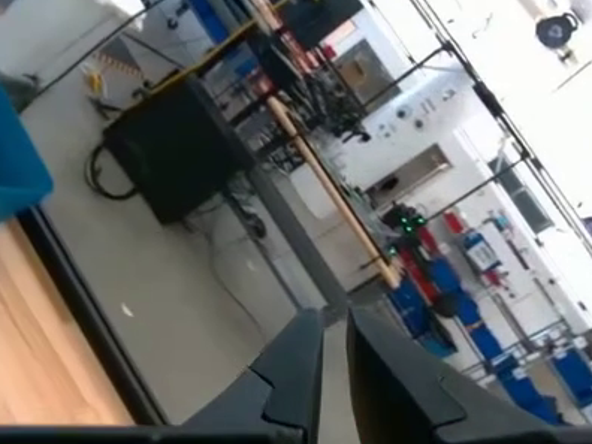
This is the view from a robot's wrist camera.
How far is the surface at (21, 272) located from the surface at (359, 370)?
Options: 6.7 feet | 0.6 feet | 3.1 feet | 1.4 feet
1.4 feet
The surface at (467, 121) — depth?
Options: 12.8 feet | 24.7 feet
12.8 feet
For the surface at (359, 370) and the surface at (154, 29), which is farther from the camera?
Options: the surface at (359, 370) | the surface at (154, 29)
the surface at (154, 29)
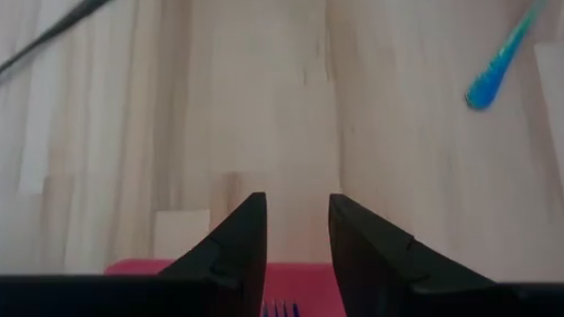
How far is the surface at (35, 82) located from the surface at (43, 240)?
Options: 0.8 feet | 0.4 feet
0.4 feet
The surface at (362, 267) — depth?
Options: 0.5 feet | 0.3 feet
0.3 feet
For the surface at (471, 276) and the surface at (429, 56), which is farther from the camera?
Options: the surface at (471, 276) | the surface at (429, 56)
the surface at (429, 56)
